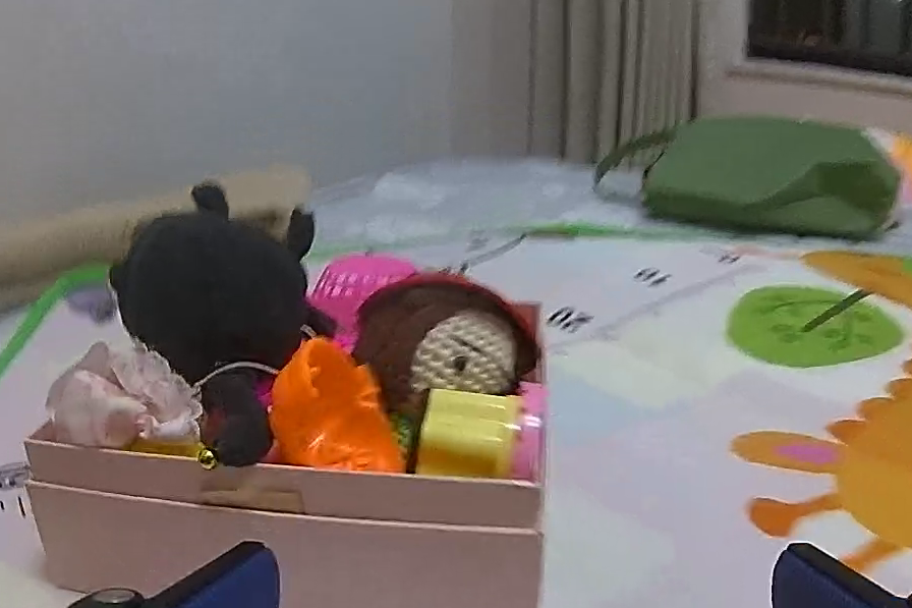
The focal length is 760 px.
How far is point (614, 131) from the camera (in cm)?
211.0
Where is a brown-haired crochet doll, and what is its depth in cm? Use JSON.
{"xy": [456, 338], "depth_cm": 28.7}
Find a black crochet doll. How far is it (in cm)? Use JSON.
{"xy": [216, 300], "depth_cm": 26.8}
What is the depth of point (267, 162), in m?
1.123
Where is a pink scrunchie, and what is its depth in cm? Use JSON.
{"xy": [120, 399], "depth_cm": 24.0}
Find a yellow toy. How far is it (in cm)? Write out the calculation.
Location: (466, 434)
Edges: (420, 431), (518, 441)
Size in pixels = √((518 − 420)² + (441 − 431)²) = 99 px
Physical size ≈ 3.3 cm
Distance from the camera = focal length × physical size / size in pixels = 760 × 3.3 / 99 = 25.3 cm
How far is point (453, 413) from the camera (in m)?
0.258
